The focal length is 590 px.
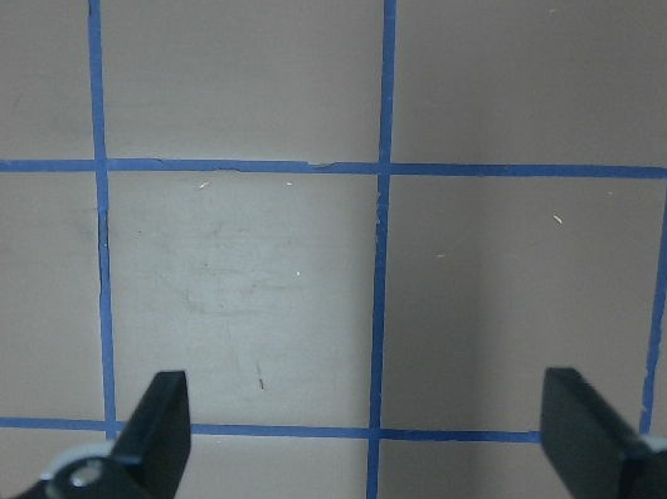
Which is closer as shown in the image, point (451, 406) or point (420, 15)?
point (420, 15)

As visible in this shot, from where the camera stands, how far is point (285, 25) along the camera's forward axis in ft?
1.553

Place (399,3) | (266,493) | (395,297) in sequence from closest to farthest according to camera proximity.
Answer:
(399,3) → (395,297) → (266,493)

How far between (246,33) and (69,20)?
5.72 inches

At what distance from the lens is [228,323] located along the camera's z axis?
51.9 cm

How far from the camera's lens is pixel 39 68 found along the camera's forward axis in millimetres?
481

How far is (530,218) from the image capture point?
0.500 meters

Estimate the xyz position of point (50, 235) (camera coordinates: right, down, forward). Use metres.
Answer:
(-0.245, -0.012, 0.506)

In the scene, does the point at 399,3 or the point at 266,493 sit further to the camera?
the point at 266,493

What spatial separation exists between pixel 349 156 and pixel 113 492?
41.7cm

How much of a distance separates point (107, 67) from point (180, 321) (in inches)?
8.81

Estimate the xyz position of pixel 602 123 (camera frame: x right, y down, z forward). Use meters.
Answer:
(0.221, -0.104, 0.485)

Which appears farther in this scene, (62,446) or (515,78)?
(62,446)

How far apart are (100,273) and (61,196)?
0.074 m

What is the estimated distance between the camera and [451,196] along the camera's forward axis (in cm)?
49.7

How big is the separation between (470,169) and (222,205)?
21.1 centimetres

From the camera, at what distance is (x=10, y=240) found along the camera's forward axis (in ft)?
1.663

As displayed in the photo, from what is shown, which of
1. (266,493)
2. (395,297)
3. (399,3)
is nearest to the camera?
(399,3)

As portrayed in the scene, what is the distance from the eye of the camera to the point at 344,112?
48.5cm

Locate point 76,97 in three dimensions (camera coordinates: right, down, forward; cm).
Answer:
(-21.5, -12.7, 48.5)

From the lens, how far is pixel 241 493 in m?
0.548

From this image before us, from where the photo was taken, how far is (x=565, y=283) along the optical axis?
51.0 centimetres

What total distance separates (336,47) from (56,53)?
0.232 m
